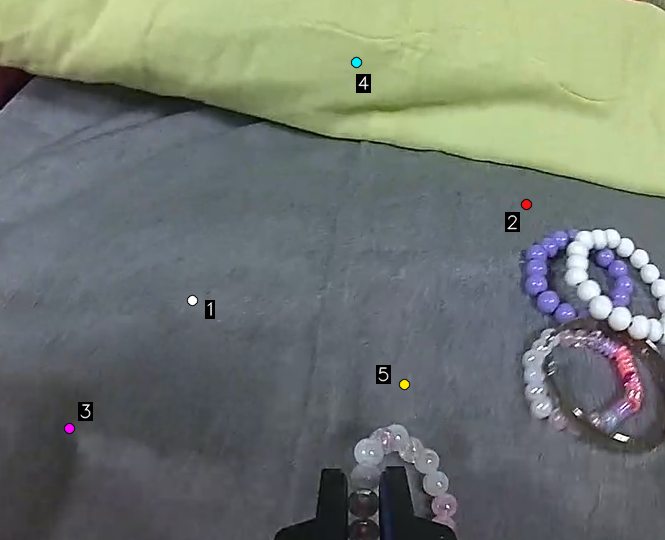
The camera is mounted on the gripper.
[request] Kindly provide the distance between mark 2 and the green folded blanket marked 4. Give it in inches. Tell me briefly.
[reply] Roughly 4.9 in in a straight line.
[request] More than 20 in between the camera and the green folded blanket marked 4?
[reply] no
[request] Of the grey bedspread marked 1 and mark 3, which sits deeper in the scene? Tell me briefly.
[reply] Probably the grey bedspread marked 1.
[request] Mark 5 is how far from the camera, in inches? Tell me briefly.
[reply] About 6.9 in.
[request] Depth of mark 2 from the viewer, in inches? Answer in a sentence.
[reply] It's about 10.3 in away.
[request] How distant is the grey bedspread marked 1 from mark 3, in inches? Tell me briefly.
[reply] Estimated: 2.9 in.
